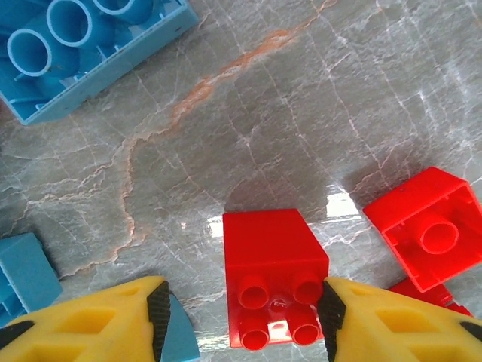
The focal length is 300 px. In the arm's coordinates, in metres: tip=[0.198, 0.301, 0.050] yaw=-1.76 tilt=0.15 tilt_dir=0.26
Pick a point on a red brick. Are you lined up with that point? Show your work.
Red brick: at (275, 275)
Spot straight below the gripper: (245, 289)
Gap right in the image ≈ 0.009 m
Gap up in the image ≈ 0.009 m
Image right, in the arm's axes = (cos(yaw), sin(yaw)) = (cos(-1.76), sin(-1.76)) = (-0.188, -0.982)
Image up, in the arm's axes = (-sin(yaw), cos(yaw)) = (0.982, -0.188)
Move = gap right × image right + gap up × image up = 0.009 × (-0.188, -0.982) + 0.009 × (0.982, -0.188) = (0.007, -0.011) m
Goal = tip + move = (0.198, 0.301) + (0.007, -0.011) = (0.205, 0.290) m
Length of the move = √(0.007² + (-0.011)²) = 0.013 m
Lined up (within 0.02 m)? 0.013 < 0.02, so yes
